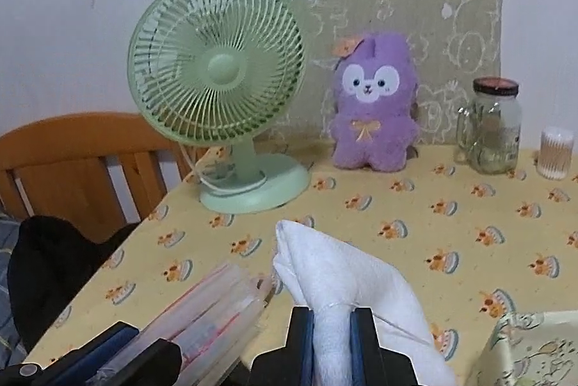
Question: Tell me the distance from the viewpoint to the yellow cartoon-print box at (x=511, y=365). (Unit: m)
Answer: about 0.182m

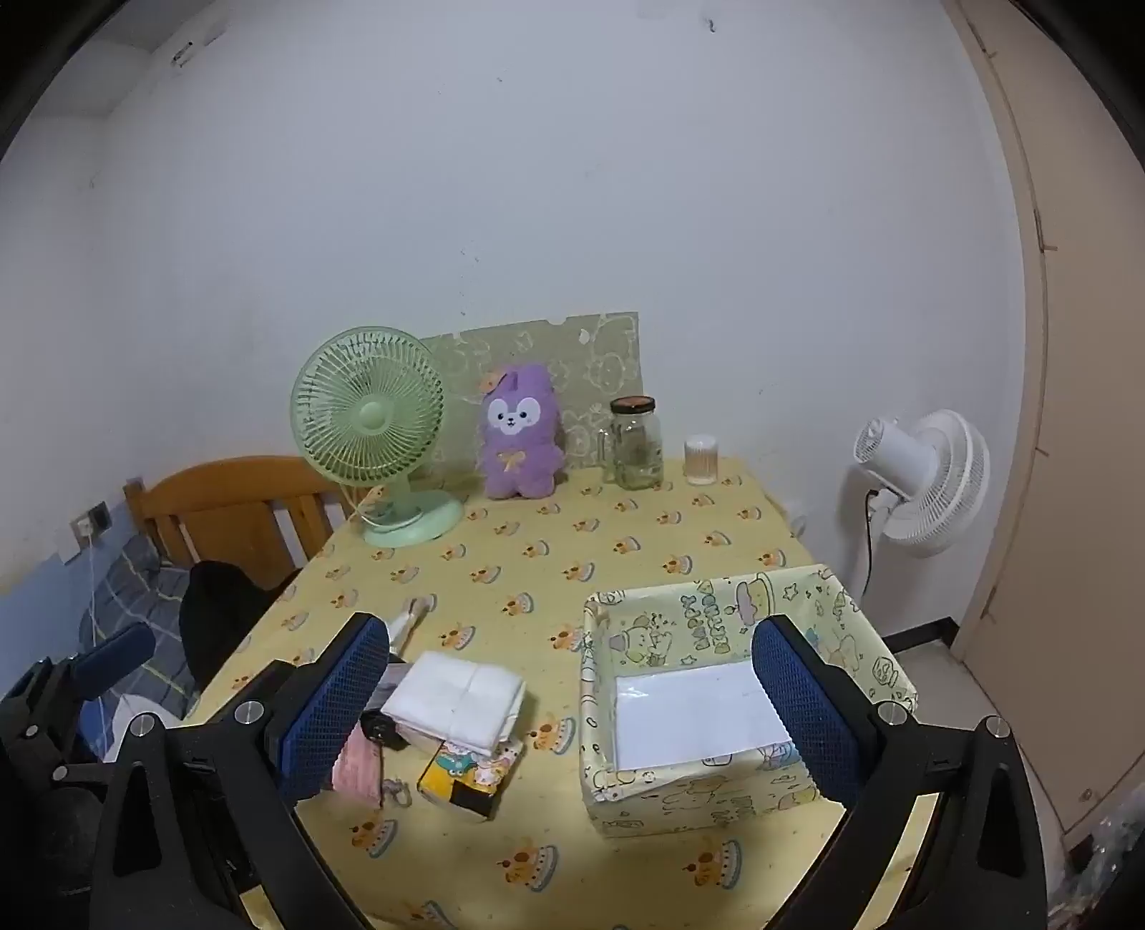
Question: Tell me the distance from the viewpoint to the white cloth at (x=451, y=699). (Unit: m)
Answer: about 0.280m

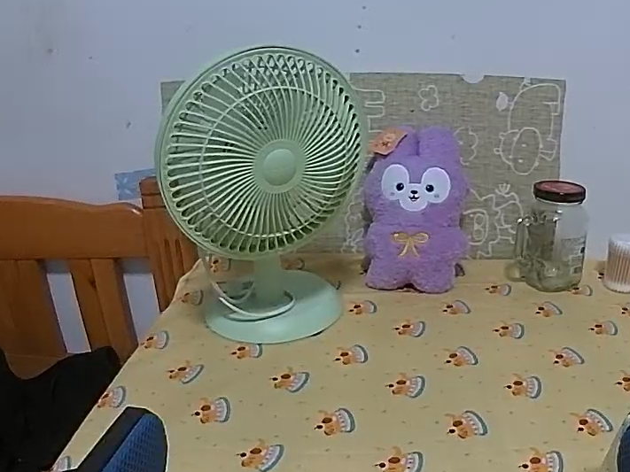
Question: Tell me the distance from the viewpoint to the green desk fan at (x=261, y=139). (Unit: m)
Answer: about 0.488m

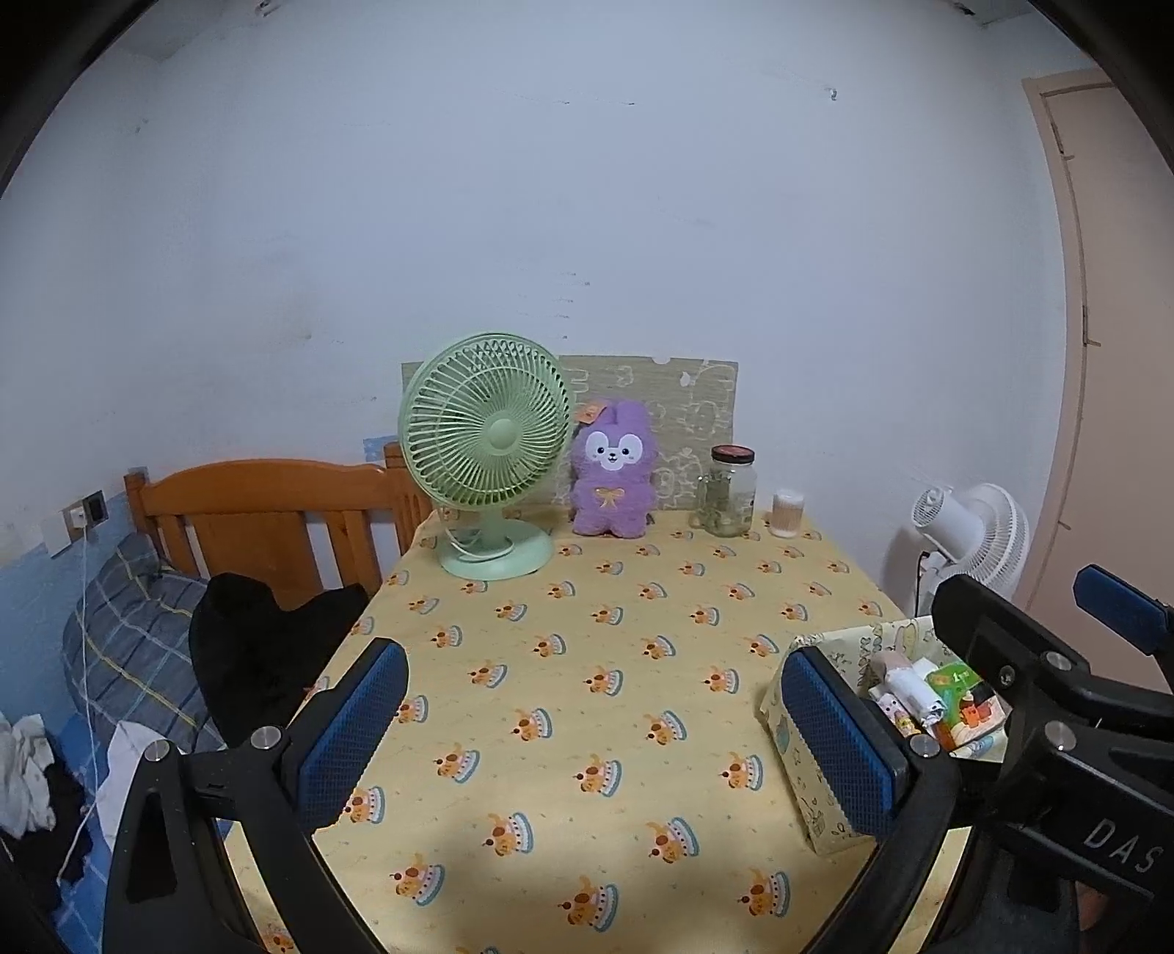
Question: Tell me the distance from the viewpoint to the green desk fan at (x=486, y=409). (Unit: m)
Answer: about 0.484m

